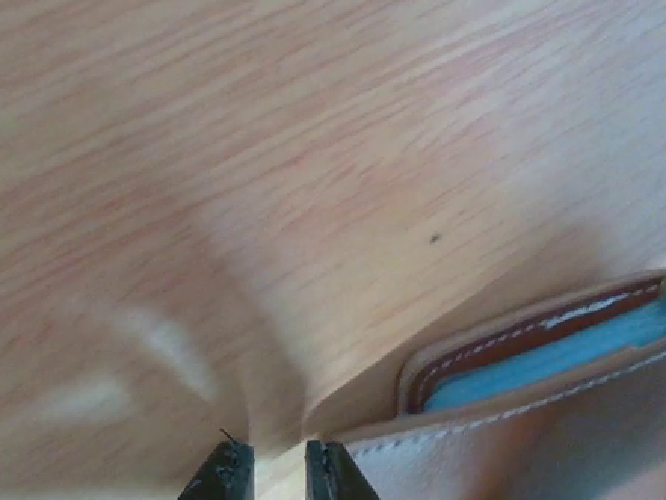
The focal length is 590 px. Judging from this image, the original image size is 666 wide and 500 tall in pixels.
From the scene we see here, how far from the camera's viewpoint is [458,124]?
0.090m

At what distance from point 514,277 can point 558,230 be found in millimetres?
12

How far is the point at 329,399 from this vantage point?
100 millimetres

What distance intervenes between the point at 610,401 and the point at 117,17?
115 mm

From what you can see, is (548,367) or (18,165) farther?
(548,367)

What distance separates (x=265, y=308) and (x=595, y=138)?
0.216 feet

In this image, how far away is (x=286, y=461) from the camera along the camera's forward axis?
10.2 centimetres

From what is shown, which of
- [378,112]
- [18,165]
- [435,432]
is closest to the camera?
[18,165]

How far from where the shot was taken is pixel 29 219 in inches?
2.47

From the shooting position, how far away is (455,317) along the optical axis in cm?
10.9

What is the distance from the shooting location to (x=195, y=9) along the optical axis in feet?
0.207

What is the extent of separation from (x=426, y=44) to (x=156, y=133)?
0.125 ft

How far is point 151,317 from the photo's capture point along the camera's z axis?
7.6cm

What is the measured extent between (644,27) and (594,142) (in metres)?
0.019

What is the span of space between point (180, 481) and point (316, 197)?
0.050 m

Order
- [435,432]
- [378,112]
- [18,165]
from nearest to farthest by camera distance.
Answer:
[18,165], [378,112], [435,432]

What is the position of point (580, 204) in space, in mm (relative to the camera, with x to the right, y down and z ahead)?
(45, -8, 113)

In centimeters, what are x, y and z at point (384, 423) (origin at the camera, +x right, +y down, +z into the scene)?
(0.9, 3.0, 10.3)

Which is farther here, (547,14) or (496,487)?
(496,487)

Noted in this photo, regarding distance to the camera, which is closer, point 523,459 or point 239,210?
point 239,210

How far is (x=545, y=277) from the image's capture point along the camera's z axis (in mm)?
118

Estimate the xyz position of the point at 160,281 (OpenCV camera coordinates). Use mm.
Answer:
(-22, 4, 74)

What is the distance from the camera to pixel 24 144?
2.34 inches
